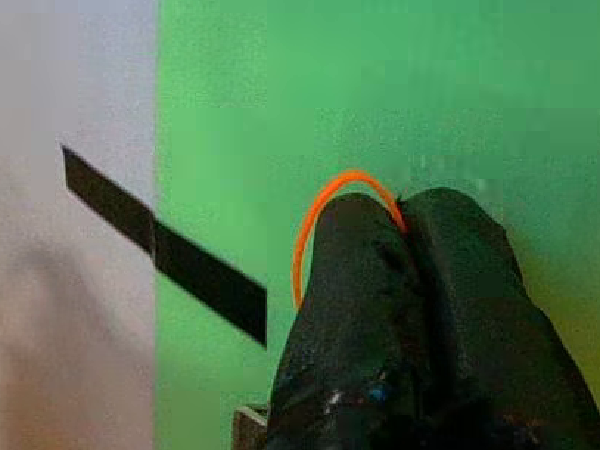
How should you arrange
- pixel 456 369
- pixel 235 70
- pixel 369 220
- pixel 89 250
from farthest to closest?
1. pixel 89 250
2. pixel 235 70
3. pixel 369 220
4. pixel 456 369

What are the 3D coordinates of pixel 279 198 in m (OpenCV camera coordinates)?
(-0.004, -0.006, 0.129)

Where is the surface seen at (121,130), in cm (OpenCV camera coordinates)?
(-5.1, -2.8, 17.8)

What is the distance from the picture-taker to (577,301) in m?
0.08

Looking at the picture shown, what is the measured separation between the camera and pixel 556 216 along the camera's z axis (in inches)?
3.28

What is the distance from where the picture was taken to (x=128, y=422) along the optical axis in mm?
223

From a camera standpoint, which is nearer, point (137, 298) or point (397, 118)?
point (397, 118)

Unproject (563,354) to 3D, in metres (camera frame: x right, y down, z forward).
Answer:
(0.032, 0.016, 0.070)

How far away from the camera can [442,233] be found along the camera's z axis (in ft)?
0.28

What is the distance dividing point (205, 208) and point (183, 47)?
1.56 inches

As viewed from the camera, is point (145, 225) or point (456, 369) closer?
point (456, 369)

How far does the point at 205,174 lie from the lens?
15.0cm

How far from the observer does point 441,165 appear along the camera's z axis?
0.10 metres

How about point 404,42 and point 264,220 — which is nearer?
point 404,42

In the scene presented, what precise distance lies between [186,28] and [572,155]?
0.317 ft

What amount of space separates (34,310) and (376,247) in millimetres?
233

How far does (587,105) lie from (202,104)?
0.09 m

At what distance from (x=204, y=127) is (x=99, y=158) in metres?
0.06

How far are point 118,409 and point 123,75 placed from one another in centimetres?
12.2

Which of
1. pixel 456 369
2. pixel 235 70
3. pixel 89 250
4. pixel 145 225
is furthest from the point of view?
pixel 89 250

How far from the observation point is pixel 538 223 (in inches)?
3.37

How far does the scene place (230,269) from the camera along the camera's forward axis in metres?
0.15

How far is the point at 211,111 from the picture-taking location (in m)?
0.14
